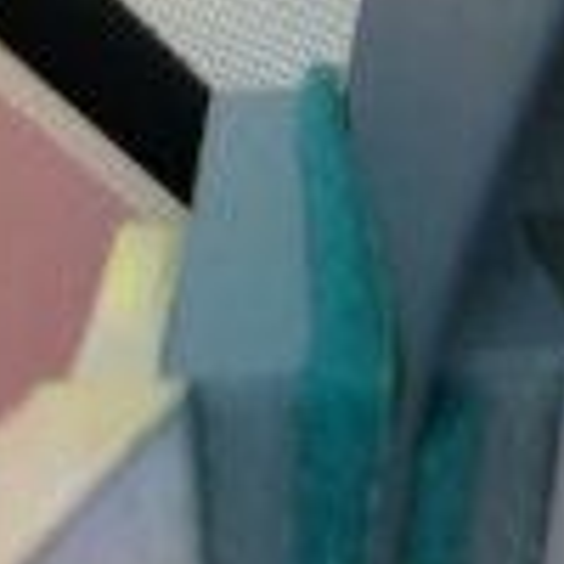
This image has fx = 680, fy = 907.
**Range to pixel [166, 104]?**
It's about 15.7 cm away.

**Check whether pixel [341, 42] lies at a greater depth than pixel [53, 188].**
yes

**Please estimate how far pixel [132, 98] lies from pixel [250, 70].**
About 2.7 cm.

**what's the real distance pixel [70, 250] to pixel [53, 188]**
The distance is about 0.9 cm.

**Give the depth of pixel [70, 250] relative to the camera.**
Depth: 13.6 cm.

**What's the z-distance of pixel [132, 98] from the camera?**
I'd estimate 15.5 cm.

